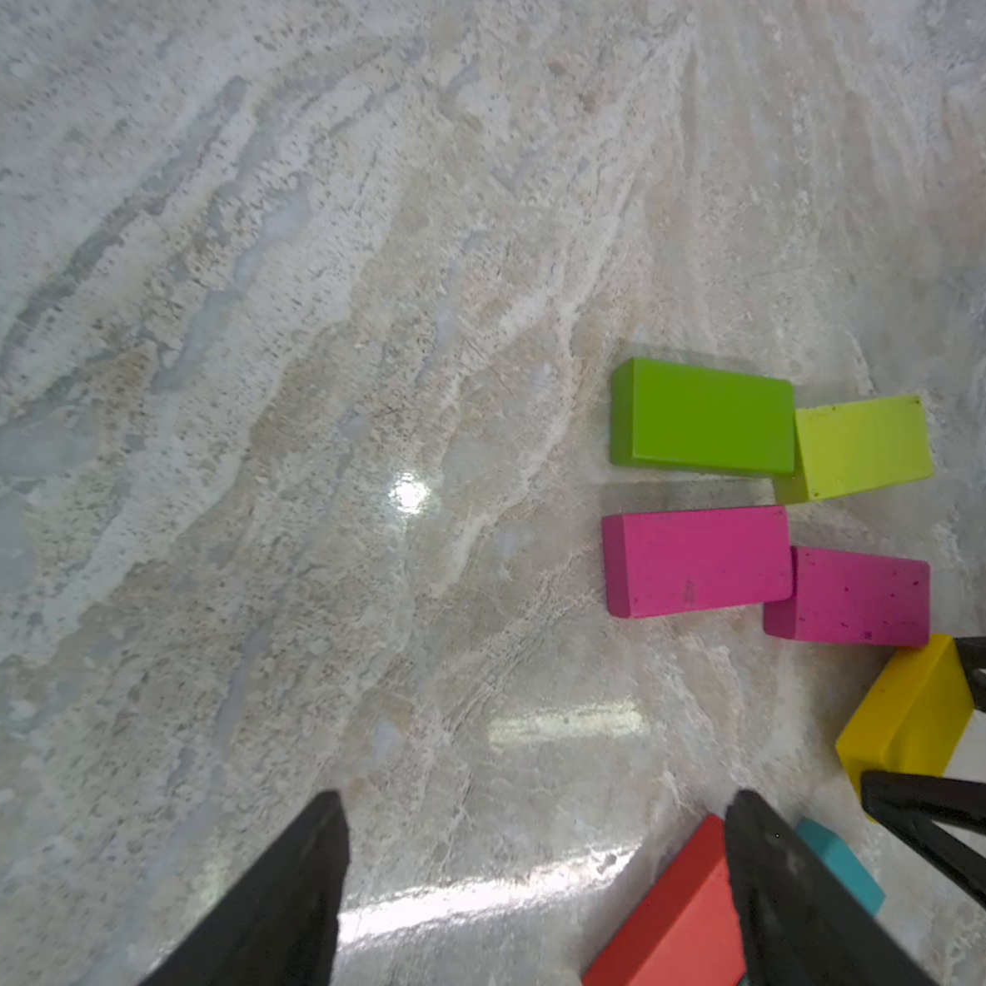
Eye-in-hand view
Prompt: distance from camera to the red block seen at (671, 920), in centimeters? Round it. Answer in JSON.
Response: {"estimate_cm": 16}

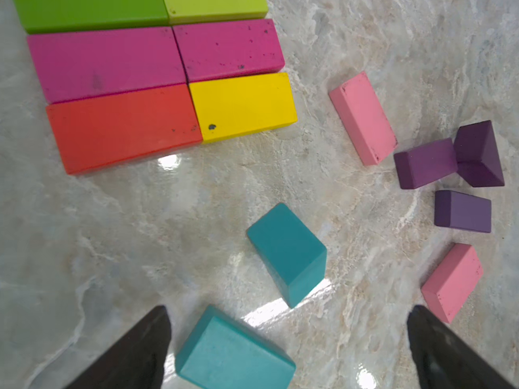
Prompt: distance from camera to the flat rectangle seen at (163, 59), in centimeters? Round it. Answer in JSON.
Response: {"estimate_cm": 14}

